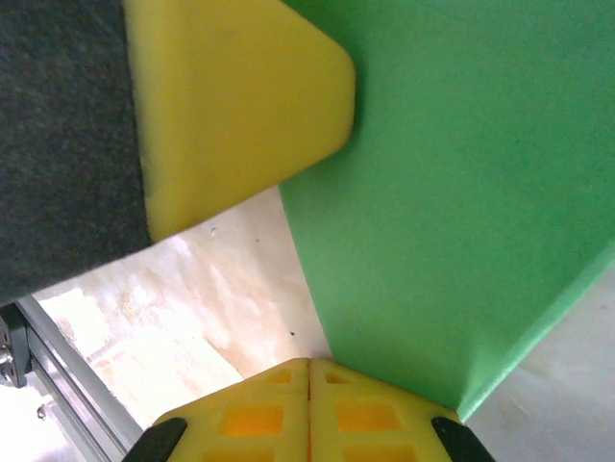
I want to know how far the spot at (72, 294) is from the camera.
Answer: 7.2in
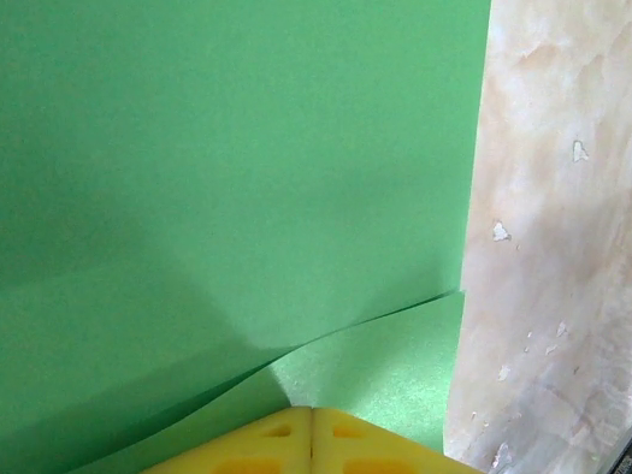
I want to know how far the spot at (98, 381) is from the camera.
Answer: 2.4in
